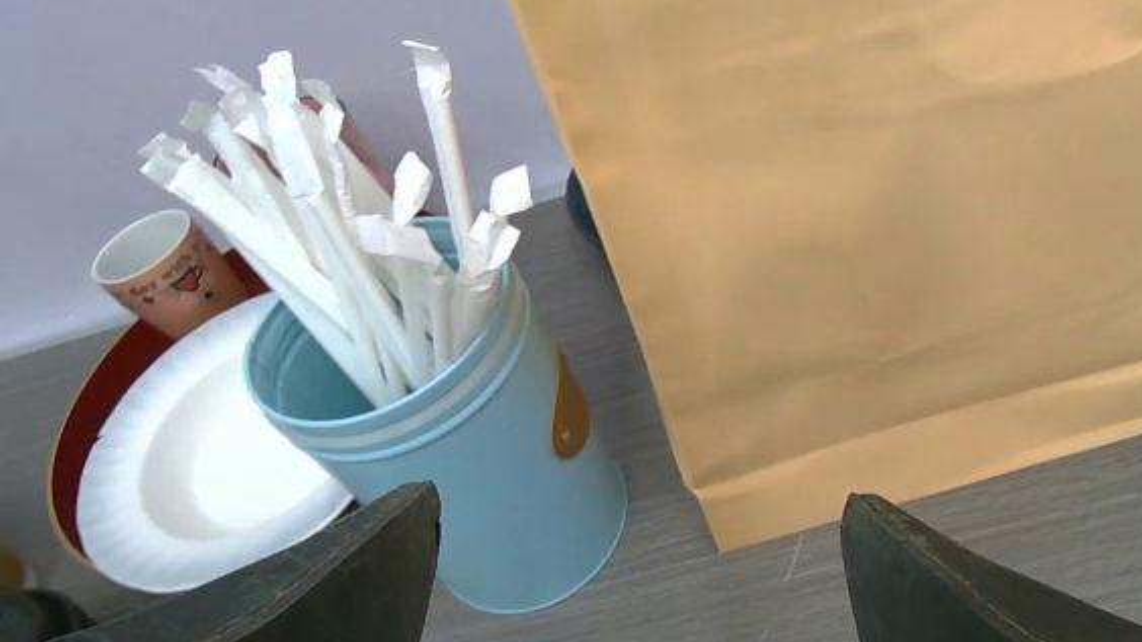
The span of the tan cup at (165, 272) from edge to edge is 6.2 cm.
